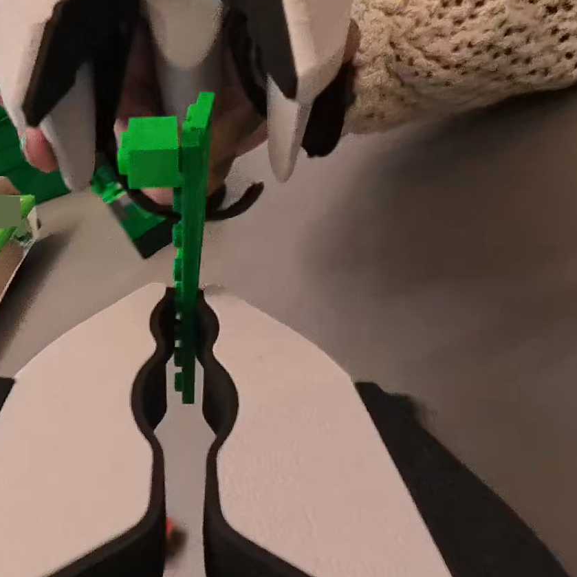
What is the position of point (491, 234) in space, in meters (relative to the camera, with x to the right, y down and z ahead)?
(0.085, -0.022, 0.273)

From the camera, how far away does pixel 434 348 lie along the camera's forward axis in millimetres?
231

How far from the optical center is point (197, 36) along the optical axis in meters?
0.20

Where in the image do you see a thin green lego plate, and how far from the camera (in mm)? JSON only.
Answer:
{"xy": [191, 241], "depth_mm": 110}

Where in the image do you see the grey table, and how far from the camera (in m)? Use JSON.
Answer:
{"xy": [520, 313], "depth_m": 0.231}

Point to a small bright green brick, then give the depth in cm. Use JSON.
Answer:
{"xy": [148, 156], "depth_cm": 10.0}

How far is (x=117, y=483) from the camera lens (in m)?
0.07

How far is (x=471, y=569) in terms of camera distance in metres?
0.07

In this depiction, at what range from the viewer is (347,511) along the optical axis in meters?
0.07

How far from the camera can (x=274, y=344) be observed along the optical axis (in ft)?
0.35

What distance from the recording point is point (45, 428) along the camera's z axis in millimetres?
78

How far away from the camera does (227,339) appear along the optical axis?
0.347 ft
